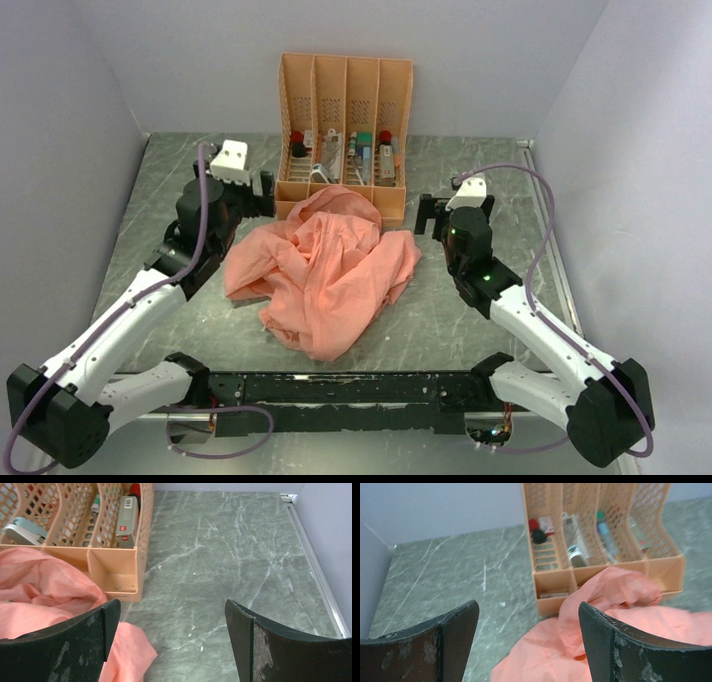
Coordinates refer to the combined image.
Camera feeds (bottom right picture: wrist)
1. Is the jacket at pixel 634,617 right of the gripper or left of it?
right
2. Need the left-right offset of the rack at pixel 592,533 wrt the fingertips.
right by 14.7cm
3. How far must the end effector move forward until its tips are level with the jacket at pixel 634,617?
approximately 5.7cm
